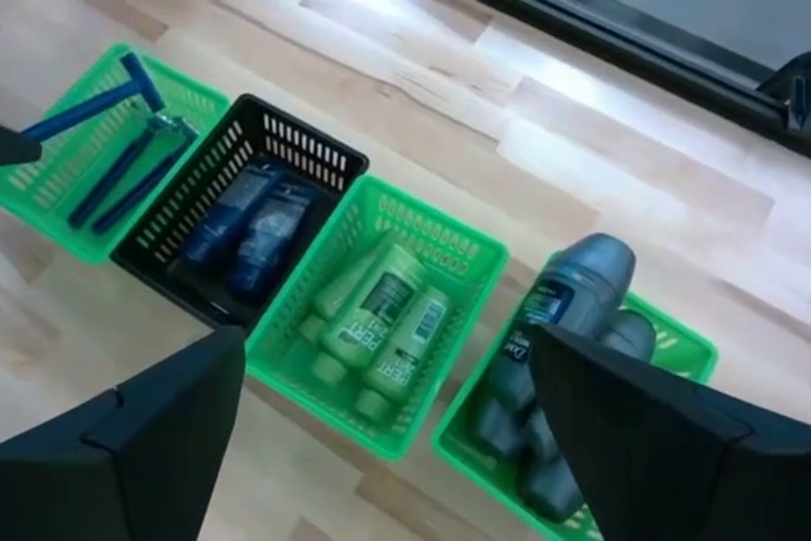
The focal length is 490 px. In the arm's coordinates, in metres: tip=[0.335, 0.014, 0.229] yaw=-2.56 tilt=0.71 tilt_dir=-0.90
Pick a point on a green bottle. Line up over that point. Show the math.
Green bottle: at (395, 367)
Spot straight below the gripper: (394, 413)
Gap right in the picture ≈ 0.001 m
Gap up in the picture ≈ 0.029 m
Picture right, in the arm's axes = (cos(yaw), sin(yaw)) = (cos(-2.56), sin(-2.56)) = (-0.836, -0.549)
Picture up, in the arm's axes = (-sin(yaw), cos(yaw)) = (0.549, -0.836)
Move = gap right × picture right + gap up × picture up = 0.001 × (-0.836, -0.549) + 0.029 × (0.549, -0.836) = (0.015, -0.025) m
Target = tip + move = (0.335, 0.014) + (0.015, -0.025) = (0.350, -0.011) m
Length of the move = √(0.015² + (-0.025)²) = 0.029 m
Lined up before moving (within 0.02 m)? 0.029 ≥ 0.02, so no
